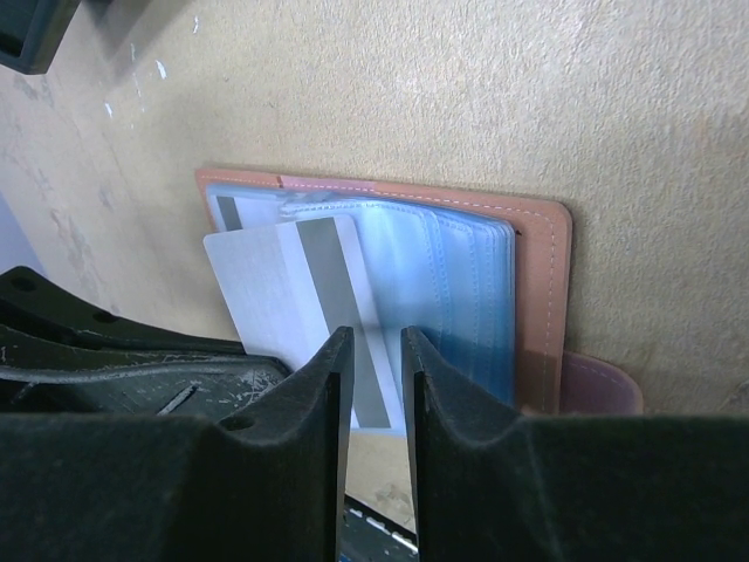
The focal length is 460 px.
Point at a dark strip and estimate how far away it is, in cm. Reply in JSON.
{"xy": [318, 234], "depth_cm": 14.5}
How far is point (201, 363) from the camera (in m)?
0.165
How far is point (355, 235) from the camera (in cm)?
14.2
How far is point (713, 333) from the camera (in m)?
0.095
